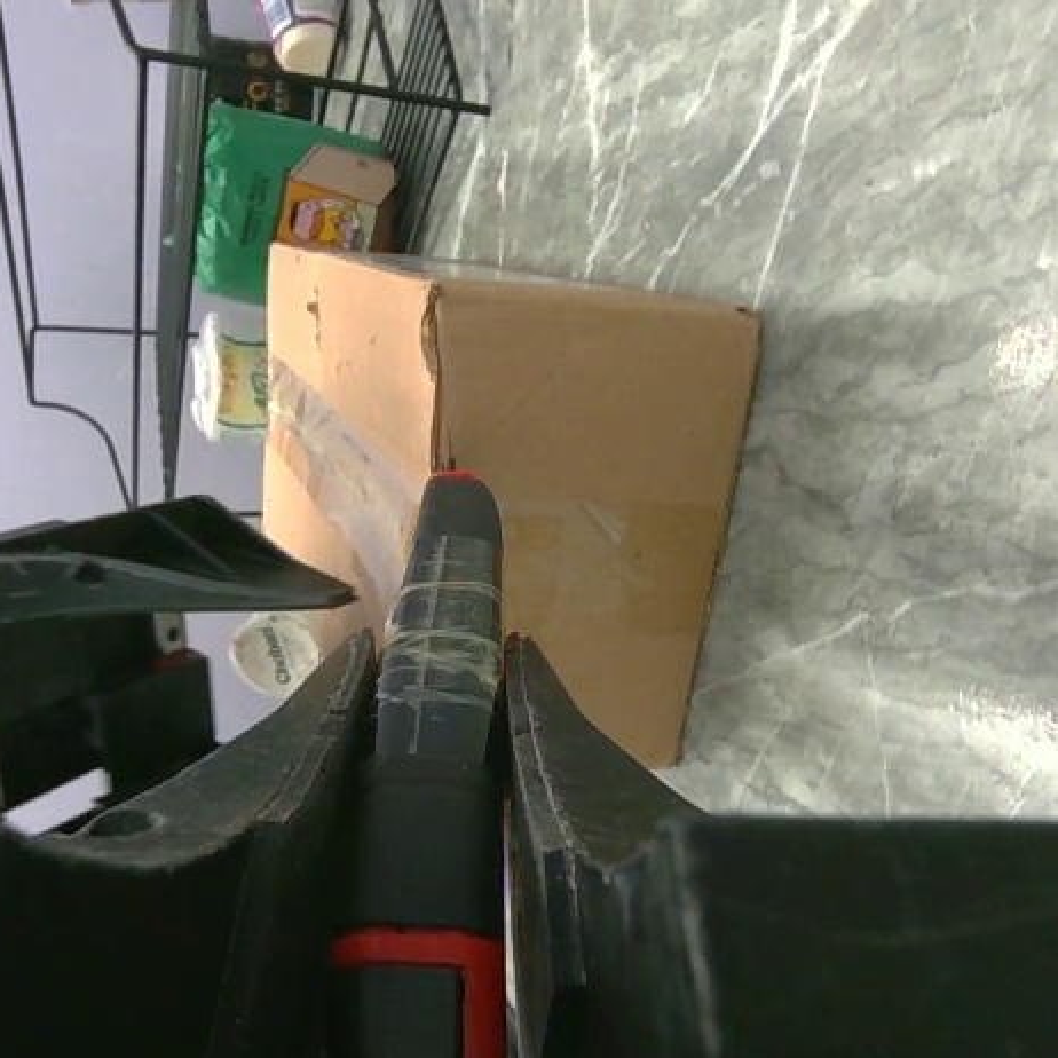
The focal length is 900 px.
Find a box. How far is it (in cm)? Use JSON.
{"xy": [342, 193], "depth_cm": 53.5}
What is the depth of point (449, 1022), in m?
0.095
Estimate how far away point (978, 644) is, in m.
0.207
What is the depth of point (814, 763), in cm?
25.7
